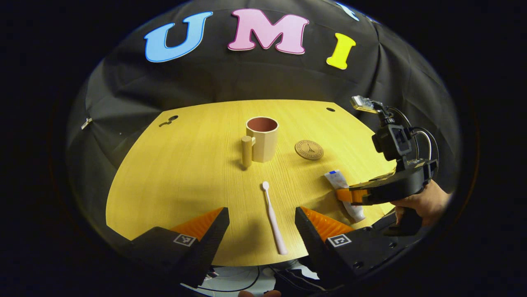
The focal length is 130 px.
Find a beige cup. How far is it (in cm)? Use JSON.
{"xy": [263, 140], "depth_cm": 29.9}
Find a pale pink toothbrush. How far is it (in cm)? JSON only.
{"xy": [272, 218], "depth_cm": 22.2}
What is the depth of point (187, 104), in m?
0.583
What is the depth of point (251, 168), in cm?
32.4
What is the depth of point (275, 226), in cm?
20.9
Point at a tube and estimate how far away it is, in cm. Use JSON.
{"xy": [338, 180], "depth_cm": 27.9}
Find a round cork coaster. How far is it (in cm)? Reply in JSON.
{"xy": [308, 149], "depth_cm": 38.4}
